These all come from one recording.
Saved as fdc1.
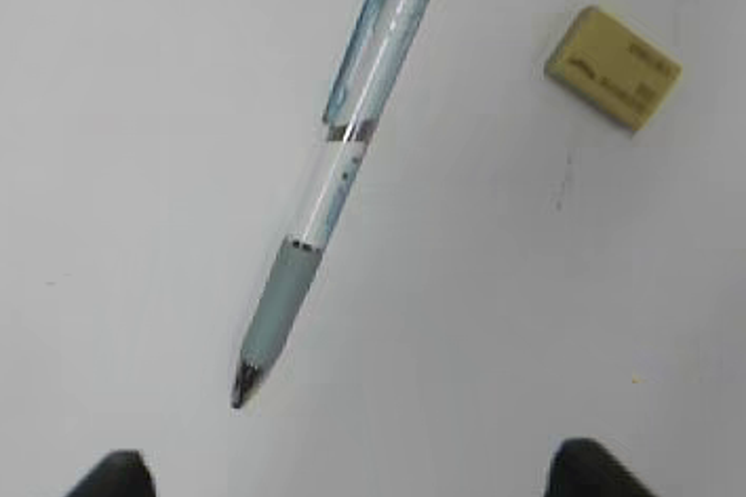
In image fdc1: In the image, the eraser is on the right.
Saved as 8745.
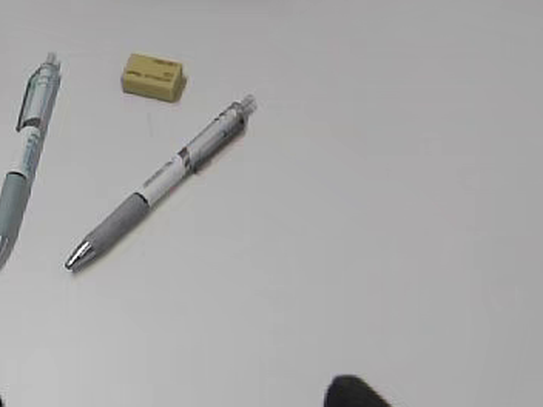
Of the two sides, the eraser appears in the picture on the left.
